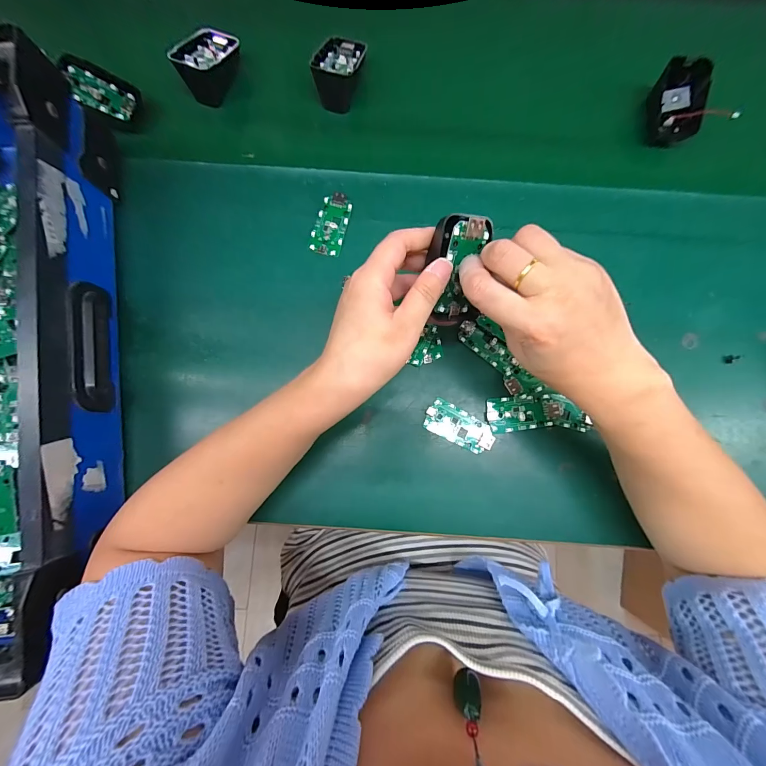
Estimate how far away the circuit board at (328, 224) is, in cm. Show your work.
Edges: (340, 192), (321, 255)
Actual size ~ 6.5 cm
Size in the image = sqrt((340 - 321)**2 + (255 - 192)**2) = 66 px
Focal length ~ 340 px
Distance = focal length * actual size / size in the image = 340 * 6.5 / 66 = 33.5 cm
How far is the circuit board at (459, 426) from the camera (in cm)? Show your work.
Edges: (426, 410), (494, 444)
Actual size ~ 6.9 cm
Size in the image = sqrt((494 - 426)**2 + (444 - 410)**2) = 76 px
Distance = focal length * actual size / size in the image = 340 * 6.9 / 76 = 30.9 cm
